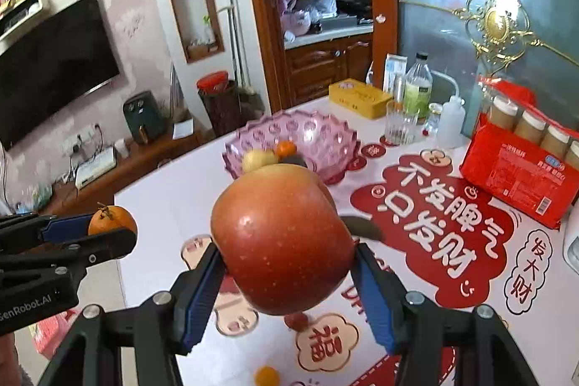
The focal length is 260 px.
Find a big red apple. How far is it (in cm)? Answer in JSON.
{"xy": [283, 240], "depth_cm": 9.1}
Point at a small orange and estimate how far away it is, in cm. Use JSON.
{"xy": [266, 378], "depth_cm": 24.4}
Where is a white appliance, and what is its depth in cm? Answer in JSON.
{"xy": [103, 161], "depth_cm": 134.1}
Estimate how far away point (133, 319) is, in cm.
6.6
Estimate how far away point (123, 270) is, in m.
0.402
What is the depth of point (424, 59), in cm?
52.7
